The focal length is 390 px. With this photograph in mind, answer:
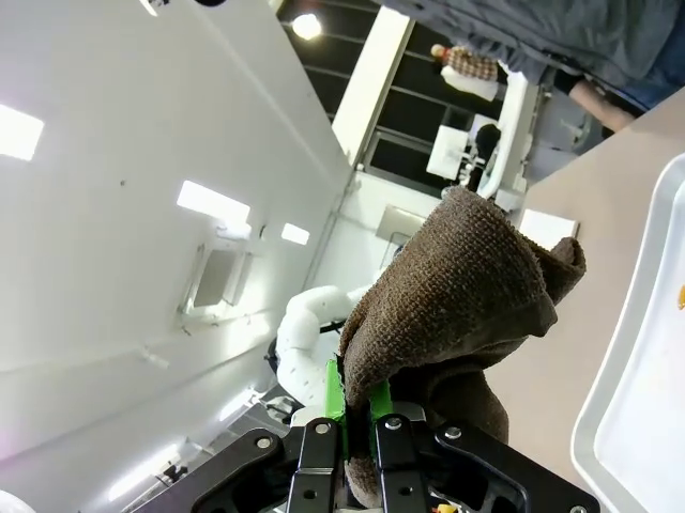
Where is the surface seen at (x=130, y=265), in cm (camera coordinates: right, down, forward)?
(-131.0, 0.8, 216.8)

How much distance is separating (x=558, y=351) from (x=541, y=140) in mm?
3149

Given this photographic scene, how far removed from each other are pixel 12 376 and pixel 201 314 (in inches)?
74.03

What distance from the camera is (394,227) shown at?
6075 mm

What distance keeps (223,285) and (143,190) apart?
1521 millimetres

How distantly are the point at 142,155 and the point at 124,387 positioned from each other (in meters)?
1.630

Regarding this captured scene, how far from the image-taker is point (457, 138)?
519.1 cm

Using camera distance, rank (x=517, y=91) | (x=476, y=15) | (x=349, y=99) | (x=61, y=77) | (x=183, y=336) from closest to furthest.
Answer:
(x=476, y=15), (x=61, y=77), (x=517, y=91), (x=183, y=336), (x=349, y=99)

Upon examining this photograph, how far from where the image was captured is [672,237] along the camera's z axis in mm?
323

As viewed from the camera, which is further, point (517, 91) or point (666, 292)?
point (517, 91)

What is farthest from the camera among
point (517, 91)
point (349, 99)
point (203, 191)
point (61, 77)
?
point (349, 99)

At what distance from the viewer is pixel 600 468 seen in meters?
0.299

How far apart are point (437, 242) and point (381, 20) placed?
6761mm

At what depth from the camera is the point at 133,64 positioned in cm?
158.3

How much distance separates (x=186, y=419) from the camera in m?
3.512

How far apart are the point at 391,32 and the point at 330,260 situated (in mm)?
3848

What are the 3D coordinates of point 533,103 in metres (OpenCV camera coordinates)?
(0.955, -0.810, 1.694)

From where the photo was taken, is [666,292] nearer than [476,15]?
Yes

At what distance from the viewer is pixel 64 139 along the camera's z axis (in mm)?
1388

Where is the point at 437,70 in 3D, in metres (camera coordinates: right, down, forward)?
(1.544, -3.200, 5.785)

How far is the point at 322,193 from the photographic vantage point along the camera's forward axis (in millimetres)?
5156

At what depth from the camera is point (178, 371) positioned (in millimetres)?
3111

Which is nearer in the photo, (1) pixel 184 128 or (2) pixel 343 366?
(2) pixel 343 366
